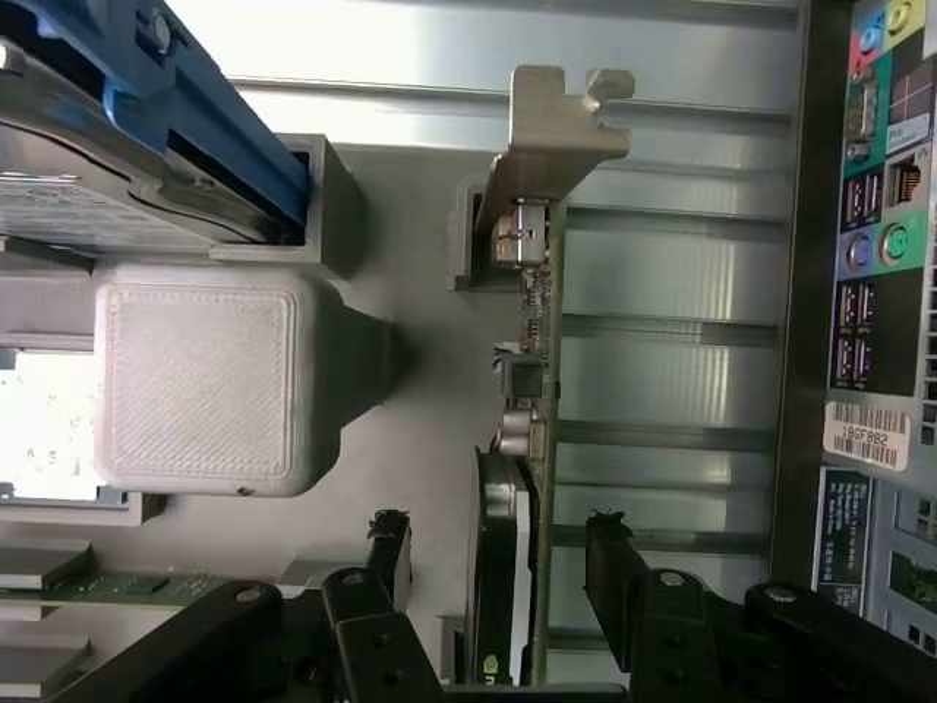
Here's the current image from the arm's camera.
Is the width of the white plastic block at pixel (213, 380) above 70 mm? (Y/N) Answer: N
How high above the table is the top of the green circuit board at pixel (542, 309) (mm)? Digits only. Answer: 81
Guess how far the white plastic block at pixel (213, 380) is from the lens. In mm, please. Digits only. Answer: 68
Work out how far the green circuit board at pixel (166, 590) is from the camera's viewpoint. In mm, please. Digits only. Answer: 192
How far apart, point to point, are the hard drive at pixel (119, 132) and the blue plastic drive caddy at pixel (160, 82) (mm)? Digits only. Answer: 10
